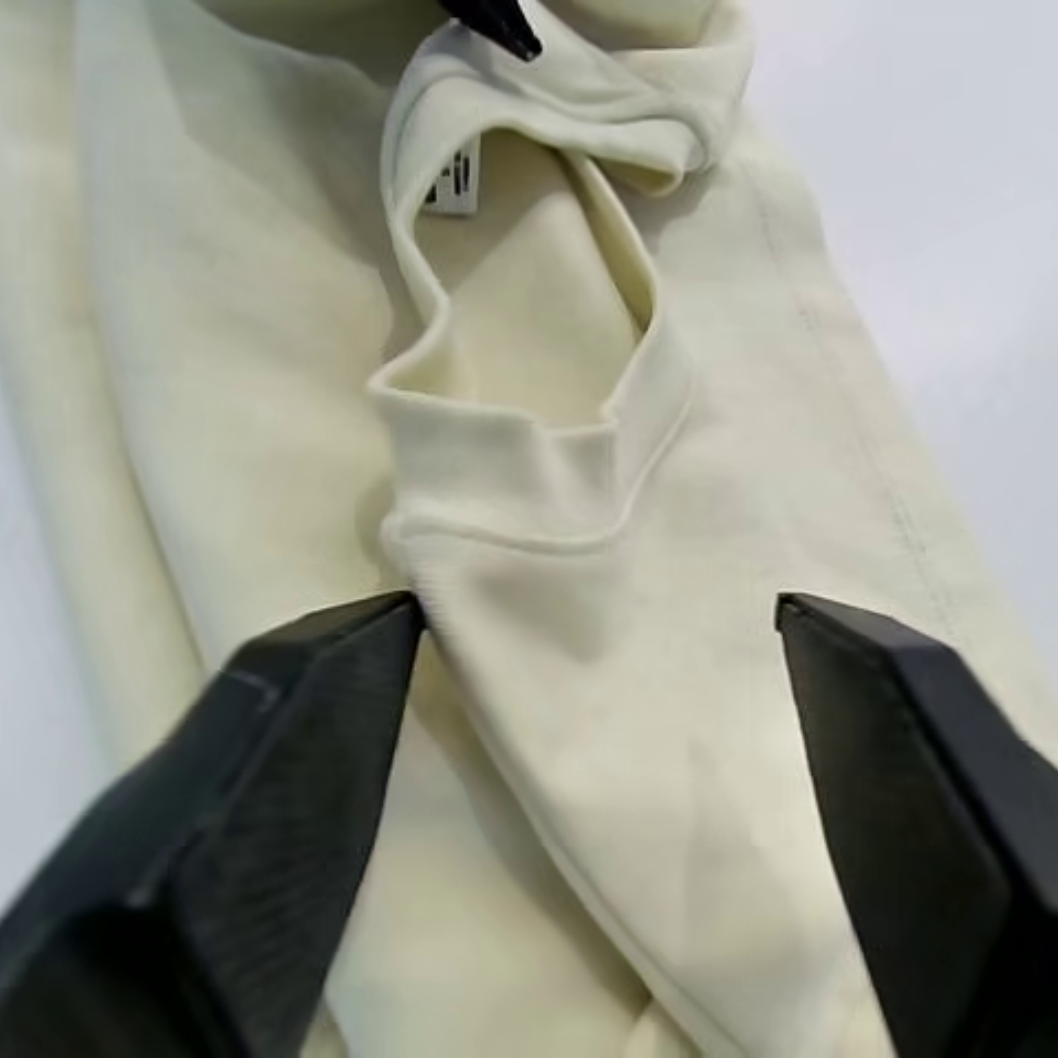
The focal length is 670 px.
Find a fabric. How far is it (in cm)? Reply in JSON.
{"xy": [611, 342], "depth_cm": 14.5}
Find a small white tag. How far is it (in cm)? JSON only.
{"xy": [455, 192], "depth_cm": 13.9}
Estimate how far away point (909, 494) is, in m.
0.169
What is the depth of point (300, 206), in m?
0.133
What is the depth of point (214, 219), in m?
0.123
